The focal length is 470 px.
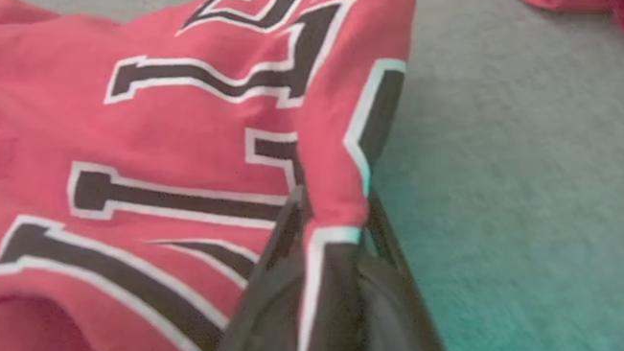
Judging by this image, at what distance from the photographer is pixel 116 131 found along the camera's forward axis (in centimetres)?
11.5

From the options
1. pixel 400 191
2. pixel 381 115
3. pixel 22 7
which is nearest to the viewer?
pixel 381 115

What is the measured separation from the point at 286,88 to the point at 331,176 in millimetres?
33

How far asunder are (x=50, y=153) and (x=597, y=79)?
15.1cm

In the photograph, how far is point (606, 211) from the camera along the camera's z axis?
0.113 meters

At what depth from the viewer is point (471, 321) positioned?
0.107 m

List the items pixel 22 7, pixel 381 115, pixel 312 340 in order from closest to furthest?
1. pixel 312 340
2. pixel 381 115
3. pixel 22 7

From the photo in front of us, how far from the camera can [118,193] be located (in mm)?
109

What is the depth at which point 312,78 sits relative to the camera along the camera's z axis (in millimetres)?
102

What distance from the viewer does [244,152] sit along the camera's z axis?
10.8cm

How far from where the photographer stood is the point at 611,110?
12.8 centimetres

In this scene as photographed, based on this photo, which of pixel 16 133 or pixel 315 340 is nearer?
pixel 315 340

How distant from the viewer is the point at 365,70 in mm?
101

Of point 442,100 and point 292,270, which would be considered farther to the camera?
point 442,100

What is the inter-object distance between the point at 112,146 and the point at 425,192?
0.080m

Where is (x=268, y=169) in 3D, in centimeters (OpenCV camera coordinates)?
(-1.0, -0.1, 10.7)

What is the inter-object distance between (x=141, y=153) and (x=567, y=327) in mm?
103

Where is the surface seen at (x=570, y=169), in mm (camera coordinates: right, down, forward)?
(68, -2, 122)

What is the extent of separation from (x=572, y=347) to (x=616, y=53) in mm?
91

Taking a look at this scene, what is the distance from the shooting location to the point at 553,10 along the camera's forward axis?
0.153 m

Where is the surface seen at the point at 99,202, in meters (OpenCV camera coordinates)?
(-0.049, 0.006, 0.110)

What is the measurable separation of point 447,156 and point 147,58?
0.085m

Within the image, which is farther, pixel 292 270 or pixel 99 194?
pixel 99 194
